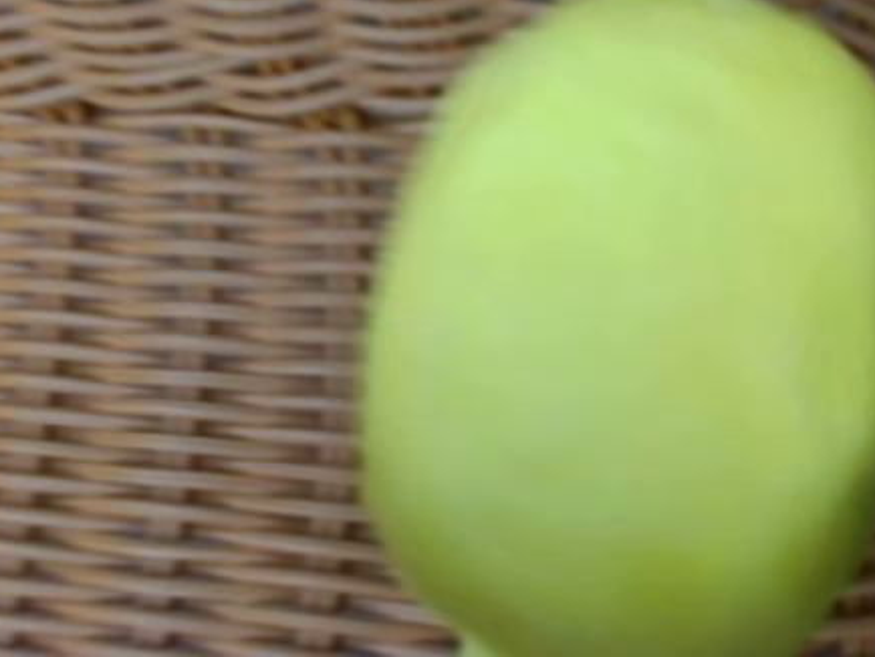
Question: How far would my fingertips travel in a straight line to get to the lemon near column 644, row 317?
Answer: Looks like 1.0 inches.

